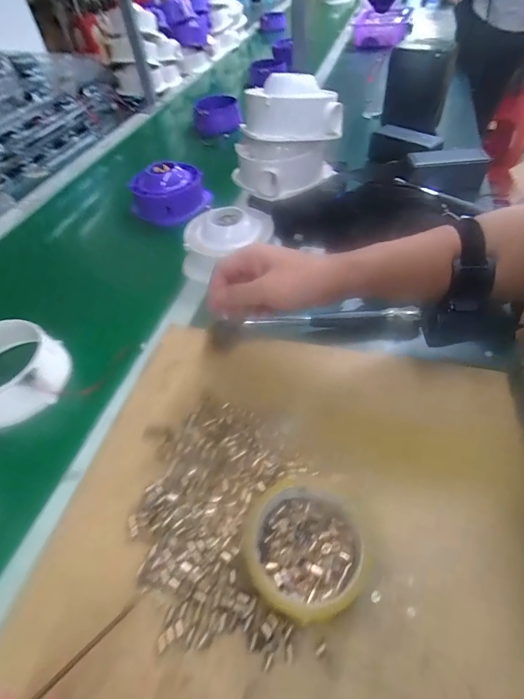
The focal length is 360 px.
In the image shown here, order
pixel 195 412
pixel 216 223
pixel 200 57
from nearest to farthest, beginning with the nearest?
pixel 195 412 → pixel 216 223 → pixel 200 57

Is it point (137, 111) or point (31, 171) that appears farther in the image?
point (137, 111)

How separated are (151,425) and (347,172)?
0.485 m

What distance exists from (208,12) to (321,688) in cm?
186.7

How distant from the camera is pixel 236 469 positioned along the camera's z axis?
338 mm

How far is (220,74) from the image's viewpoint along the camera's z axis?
1438 millimetres

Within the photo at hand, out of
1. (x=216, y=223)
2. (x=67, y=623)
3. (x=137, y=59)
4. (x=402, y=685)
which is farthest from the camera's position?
(x=137, y=59)

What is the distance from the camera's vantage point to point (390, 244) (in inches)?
13.72

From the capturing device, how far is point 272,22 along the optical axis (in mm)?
1712

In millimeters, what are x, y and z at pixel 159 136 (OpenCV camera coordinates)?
(-339, -705, 1195)

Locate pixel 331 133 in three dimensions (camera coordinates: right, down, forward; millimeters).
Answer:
(99, -306, 512)

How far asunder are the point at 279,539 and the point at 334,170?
0.547 metres

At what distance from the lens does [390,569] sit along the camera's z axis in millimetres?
294

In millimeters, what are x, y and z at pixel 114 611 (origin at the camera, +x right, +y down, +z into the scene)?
(-111, 198, 274)

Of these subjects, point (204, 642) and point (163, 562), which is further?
point (163, 562)

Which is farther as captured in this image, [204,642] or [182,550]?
[182,550]

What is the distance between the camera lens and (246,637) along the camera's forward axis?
262 mm

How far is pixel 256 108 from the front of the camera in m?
0.502

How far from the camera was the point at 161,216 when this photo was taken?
656mm

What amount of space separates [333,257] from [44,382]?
337mm

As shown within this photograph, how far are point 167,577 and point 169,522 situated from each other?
40 millimetres

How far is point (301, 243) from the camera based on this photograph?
592 mm

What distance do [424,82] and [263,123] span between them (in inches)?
20.95
